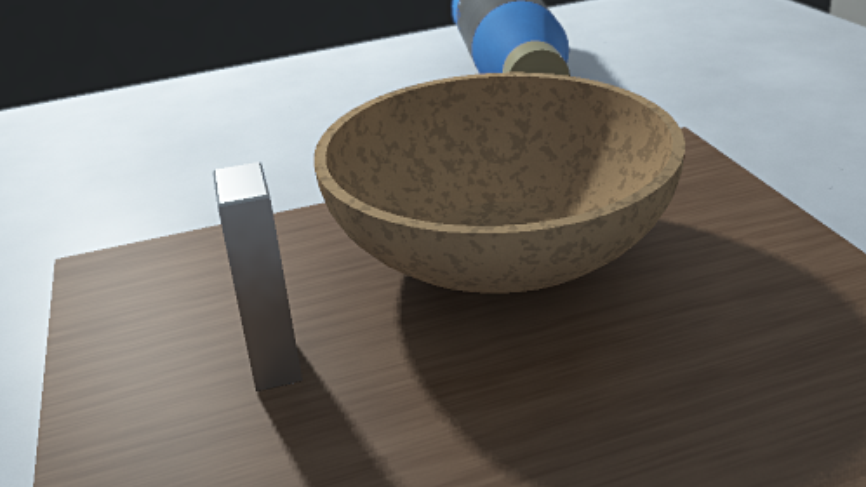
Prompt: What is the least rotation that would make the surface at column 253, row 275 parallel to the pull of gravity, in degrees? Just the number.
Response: 0

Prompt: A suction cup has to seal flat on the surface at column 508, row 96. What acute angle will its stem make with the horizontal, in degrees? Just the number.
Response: 11

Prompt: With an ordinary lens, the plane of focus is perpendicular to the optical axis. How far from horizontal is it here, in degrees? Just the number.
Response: 59

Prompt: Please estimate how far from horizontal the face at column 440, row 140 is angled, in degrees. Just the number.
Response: 55

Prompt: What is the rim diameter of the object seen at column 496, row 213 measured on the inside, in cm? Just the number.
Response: 11.9

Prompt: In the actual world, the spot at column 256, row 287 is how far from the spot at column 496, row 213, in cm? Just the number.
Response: 11.8

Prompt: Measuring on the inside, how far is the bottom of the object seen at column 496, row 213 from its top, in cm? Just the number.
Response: 4.1

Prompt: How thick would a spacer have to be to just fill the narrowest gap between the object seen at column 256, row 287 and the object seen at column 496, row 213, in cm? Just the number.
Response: 2.1

